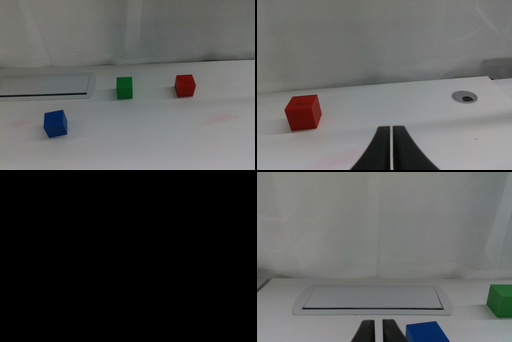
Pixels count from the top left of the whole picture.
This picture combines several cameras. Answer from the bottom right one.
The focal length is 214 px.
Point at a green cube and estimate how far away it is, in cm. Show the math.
Location: (506, 300)
Edges: (506, 284), (506, 317)
Span in the image = 317 - 284 = 33 px
True span: about 6.6 cm
Depth = focal length * true span / span in the image = 214 * 6.6 / 33 = 42.8 cm
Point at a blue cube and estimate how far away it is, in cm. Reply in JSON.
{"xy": [426, 331], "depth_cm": 31.4}
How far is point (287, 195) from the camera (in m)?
0.490
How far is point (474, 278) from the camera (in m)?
0.585
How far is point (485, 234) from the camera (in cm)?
53.2
